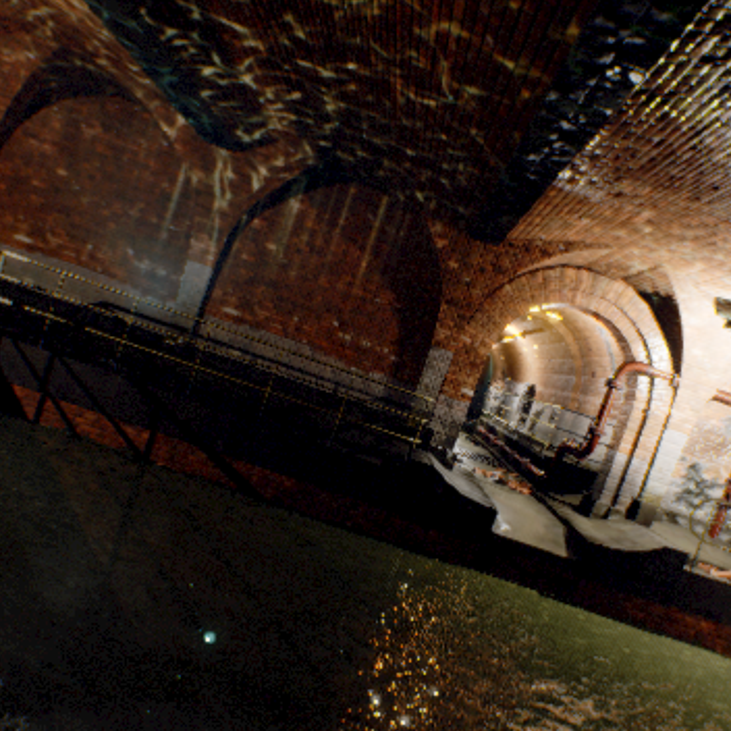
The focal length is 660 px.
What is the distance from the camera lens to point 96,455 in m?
11.4

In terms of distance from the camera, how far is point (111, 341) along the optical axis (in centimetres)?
1313

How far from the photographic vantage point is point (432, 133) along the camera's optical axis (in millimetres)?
8830

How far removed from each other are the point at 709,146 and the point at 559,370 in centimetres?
1636

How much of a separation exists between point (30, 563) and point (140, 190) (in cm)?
721

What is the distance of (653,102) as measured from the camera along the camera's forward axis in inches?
223

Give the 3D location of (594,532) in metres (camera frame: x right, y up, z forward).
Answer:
(4.27, -3.12, 11.85)

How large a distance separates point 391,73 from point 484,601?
8.37 metres

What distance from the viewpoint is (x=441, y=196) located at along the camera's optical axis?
11.3 metres

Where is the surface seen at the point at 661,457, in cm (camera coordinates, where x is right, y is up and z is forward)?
(599, -189, 1290)

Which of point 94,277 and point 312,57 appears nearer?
point 312,57

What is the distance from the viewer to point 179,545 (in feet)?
37.1

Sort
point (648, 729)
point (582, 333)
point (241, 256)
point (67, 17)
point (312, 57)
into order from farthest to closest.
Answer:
point (582, 333), point (241, 256), point (648, 729), point (67, 17), point (312, 57)

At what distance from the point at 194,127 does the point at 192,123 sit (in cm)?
22

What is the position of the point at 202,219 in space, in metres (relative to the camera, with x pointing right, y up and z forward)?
(-3.08, 2.76, 13.24)

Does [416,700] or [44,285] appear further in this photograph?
[44,285]

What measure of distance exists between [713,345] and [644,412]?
1849mm

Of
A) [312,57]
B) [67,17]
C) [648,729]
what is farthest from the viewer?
[648,729]

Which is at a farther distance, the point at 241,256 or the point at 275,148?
the point at 241,256

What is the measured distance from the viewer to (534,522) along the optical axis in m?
12.1

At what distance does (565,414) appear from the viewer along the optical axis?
19591 mm

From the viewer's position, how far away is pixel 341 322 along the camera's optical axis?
1341 cm

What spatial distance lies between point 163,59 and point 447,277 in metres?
6.15
